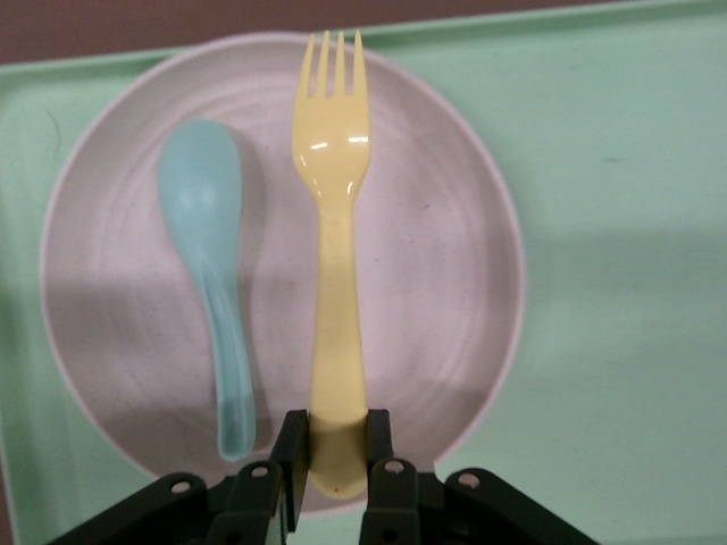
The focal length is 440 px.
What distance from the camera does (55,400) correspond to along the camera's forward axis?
0.210 m

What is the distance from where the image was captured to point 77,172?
0.171 m

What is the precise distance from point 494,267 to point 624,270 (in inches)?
2.44

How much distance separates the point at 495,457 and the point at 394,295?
93 mm

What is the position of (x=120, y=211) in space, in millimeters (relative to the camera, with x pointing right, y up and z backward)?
(-106, 27, -188)

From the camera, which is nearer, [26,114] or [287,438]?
[287,438]

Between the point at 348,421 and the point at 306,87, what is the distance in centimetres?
11.1

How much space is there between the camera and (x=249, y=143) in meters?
0.190

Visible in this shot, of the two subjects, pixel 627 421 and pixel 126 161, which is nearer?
pixel 126 161

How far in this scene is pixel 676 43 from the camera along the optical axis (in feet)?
0.619

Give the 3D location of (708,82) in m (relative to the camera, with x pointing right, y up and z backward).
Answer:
(0.149, 0.084, -0.190)

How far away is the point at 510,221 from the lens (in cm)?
18.7

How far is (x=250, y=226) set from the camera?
0.640ft

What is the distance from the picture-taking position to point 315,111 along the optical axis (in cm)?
14.7

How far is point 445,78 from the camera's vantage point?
0.192m

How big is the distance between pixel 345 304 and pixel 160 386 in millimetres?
107

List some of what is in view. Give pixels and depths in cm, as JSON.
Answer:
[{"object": "plate", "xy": [454, 285], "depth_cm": 19.9}, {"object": "spoon", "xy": [212, 274], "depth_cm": 18.0}]
